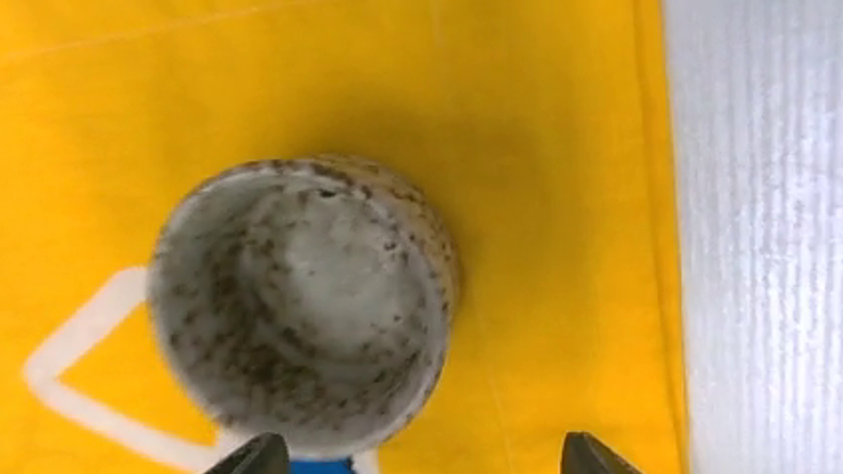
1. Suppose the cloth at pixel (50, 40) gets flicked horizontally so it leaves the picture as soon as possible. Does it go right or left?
Left
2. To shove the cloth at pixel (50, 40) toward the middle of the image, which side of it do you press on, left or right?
Left
